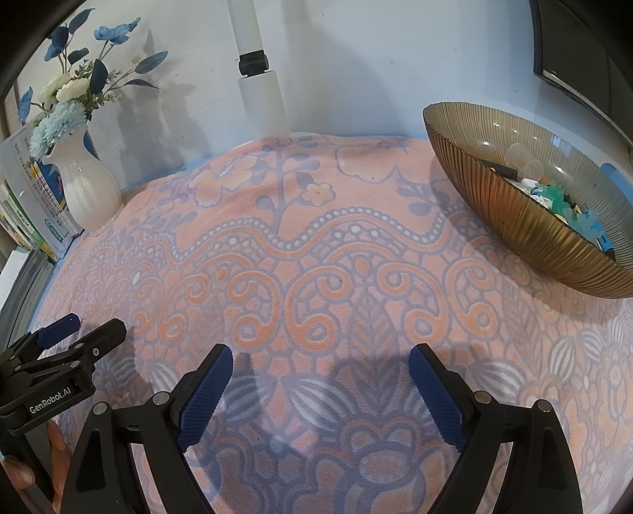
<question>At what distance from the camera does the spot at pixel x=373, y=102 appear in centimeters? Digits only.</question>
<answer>28.4</answer>
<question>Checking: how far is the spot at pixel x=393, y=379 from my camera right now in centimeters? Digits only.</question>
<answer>10.9</answer>
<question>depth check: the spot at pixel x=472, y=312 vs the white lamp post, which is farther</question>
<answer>white lamp post</answer>
